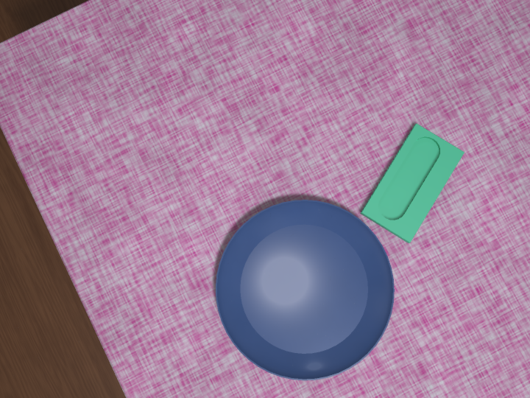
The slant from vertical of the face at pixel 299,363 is 62°.
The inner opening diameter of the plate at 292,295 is 17.4 cm.
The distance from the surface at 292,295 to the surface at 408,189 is 16.1 cm.
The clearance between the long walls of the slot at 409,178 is 2.9 cm.
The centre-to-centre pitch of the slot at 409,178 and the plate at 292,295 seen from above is 15.5 cm.
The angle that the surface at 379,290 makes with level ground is 29°.
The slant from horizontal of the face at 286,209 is 34°.
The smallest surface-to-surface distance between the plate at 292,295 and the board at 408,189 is 1.2 cm.
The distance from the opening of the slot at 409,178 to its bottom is 0.5 cm.
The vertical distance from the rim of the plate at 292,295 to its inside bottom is 1.4 cm.
